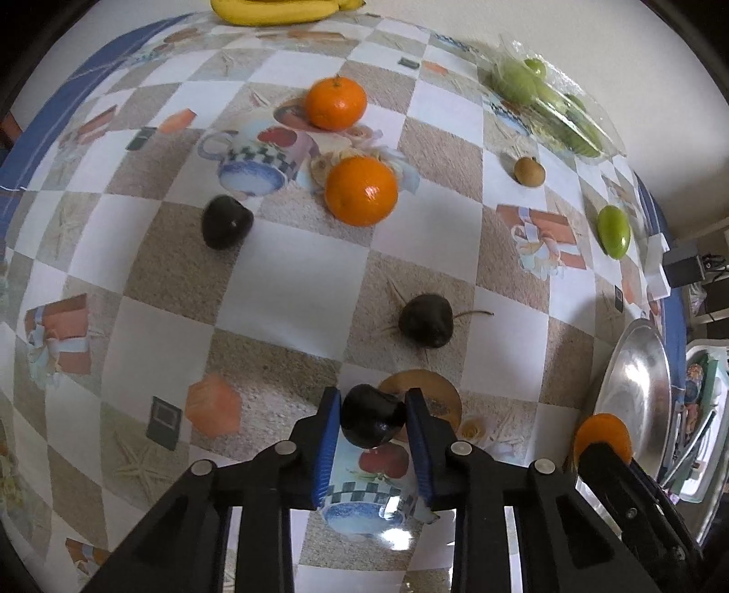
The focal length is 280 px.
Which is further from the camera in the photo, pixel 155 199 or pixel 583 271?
pixel 583 271

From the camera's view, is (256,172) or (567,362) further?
(567,362)

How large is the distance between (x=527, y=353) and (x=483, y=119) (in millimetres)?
206

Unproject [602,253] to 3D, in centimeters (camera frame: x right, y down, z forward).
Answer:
(23.4, -6.8, 20.3)

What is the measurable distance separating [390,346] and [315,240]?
0.068 m

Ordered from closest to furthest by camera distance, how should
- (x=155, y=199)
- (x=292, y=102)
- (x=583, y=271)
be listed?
(x=155, y=199) → (x=292, y=102) → (x=583, y=271)

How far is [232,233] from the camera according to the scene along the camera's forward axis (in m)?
0.118

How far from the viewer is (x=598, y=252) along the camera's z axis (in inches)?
7.89

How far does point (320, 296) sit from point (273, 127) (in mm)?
124

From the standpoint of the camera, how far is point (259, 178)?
0.140m

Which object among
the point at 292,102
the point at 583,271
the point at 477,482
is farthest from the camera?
the point at 583,271

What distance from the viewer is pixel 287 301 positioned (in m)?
0.135

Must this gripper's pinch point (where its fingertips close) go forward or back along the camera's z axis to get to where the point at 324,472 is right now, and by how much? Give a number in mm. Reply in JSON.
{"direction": "back", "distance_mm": 53}

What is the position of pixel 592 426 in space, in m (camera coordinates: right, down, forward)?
(0.103, 0.048, 0.092)

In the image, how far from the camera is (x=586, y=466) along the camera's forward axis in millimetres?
81

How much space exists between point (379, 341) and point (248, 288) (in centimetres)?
7.2

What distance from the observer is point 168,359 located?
11.6 cm

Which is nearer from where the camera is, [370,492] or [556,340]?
[370,492]

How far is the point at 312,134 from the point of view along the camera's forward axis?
15.2cm

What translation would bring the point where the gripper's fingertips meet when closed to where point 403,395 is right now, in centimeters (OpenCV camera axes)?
(1.8, 0.4, 1.0)

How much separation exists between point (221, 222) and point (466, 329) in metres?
0.142

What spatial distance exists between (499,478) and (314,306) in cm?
11.0

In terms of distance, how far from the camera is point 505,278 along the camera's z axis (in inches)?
6.53

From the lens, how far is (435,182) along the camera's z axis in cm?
16.5

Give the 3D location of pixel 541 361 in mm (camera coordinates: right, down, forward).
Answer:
(117, 28, 164)

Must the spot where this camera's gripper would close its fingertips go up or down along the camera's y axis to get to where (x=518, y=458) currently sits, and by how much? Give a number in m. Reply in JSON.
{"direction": "down", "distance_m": 0.056}

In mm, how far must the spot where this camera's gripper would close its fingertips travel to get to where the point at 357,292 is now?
51
